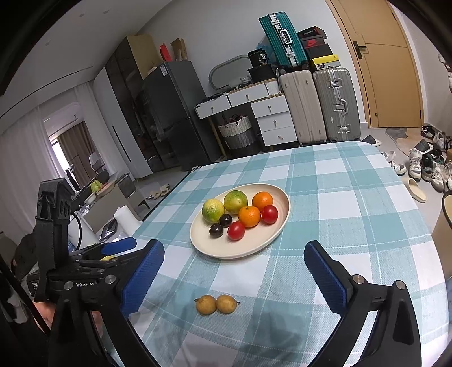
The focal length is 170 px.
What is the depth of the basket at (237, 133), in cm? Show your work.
Actual span ≈ 30.6 cm
Edge pixels: (224, 138), (251, 128)
Apparent span = sqrt((251 - 224)^2 + (138 - 128)^2) = 29 px
Distance = focal length * actual span / apparent span = 170 * 30.6 / 29 = 179.4 cm
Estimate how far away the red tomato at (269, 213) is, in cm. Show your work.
Actual span ≈ 3.1 cm
Edge pixels: (265, 222), (274, 206)
Apparent span = sqrt((274 - 265)^2 + (222 - 206)^2) = 18 px
Distance = focal length * actual span / apparent span = 170 * 3.1 / 18 = 29.3 cm
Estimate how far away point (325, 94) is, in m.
1.135
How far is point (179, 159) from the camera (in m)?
2.229
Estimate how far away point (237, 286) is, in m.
0.220
